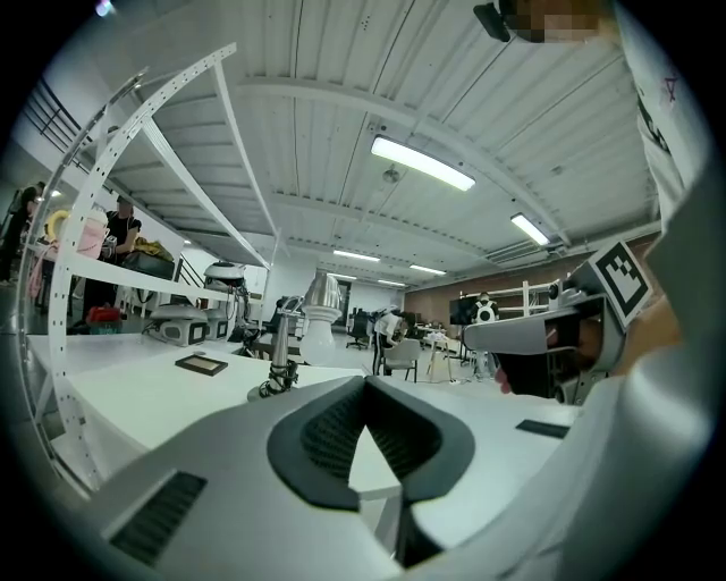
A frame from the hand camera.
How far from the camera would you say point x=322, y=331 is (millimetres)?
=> 223 millimetres
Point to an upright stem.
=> x=279, y=354
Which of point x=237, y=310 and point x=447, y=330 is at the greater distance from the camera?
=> Point x=447, y=330
